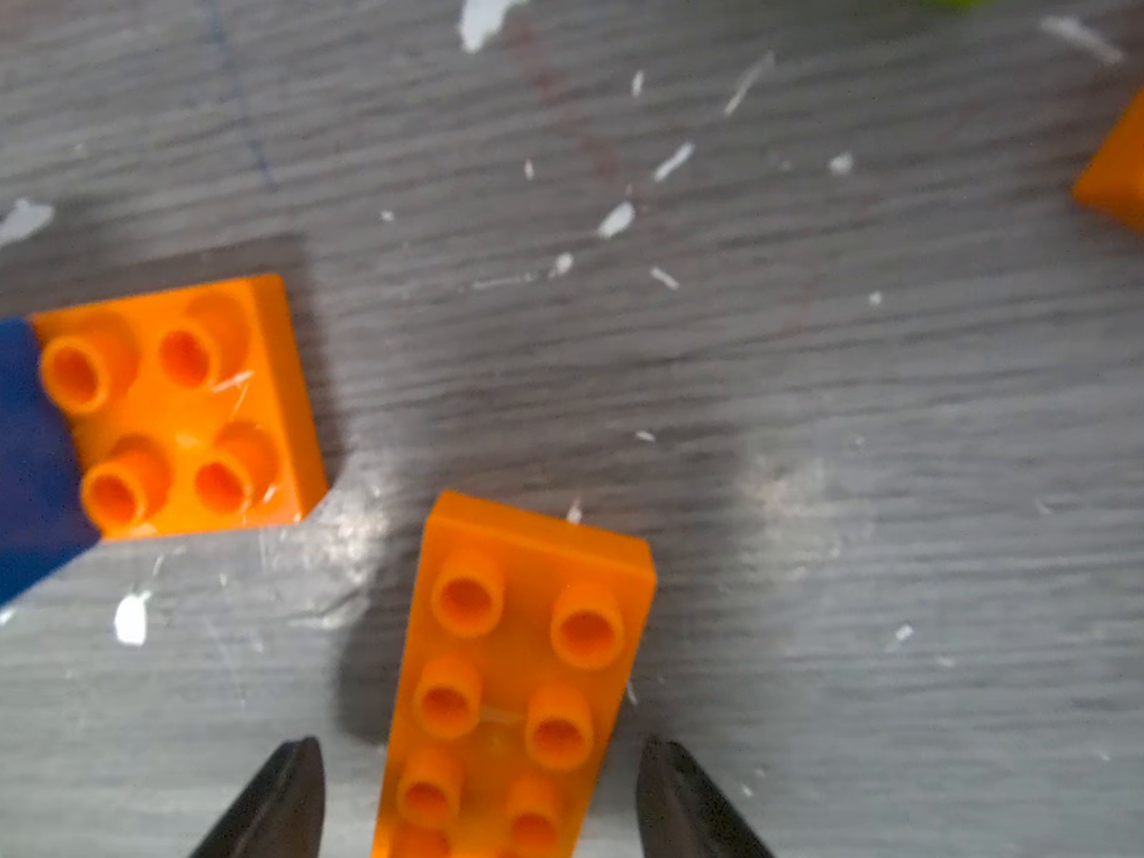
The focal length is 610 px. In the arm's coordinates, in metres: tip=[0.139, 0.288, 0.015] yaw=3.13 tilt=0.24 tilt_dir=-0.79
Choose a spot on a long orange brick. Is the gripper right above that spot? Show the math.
Long orange brick: at (521, 703)
Going straight down, the gripper lands at: (502, 770)
Offset right in the picture ≈ 0.004 m
Offset up in the picture ≈ 0.017 m
Picture right, in the arm's axes = (cos(yaw), sin(yaw)) = (cos(3.13), sin(3.13)) = (-1.000, 0.012)
Picture up, in the arm's axes = (-sin(yaw), cos(yaw)) = (-0.012, -1.000)
Move = offset right · picture right + offset up · picture up = 0.004 · (-1.000, 0.012) + 0.017 · (-0.012, -1.000) = (-0.004, -0.017) m
Goal = tip + move = (0.139, 0.288) + (-0.004, -0.017) = (0.135, 0.271) m
Distance to move = √((-0.004)² + (-0.017)²) = 0.017 m
Lined up (within 0.02 m)? 0.017 < 0.02, so yes
